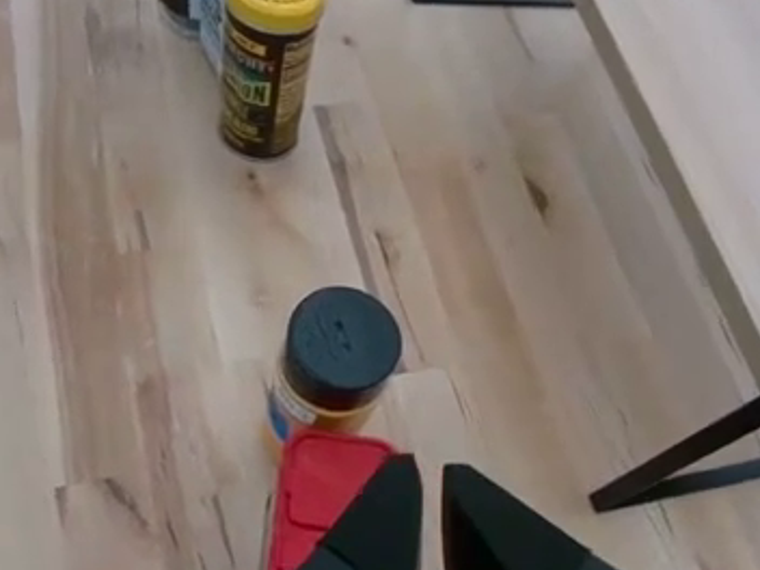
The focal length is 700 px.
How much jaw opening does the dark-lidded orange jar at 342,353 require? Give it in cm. 4.0 centimetres.
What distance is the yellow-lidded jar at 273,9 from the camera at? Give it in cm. 34.0 centimetres.
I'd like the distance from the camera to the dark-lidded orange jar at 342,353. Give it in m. 0.265 metres.
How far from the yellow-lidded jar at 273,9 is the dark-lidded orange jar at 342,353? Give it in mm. 188 millimetres.
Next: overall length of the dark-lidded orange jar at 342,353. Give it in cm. 5.7 centimetres.
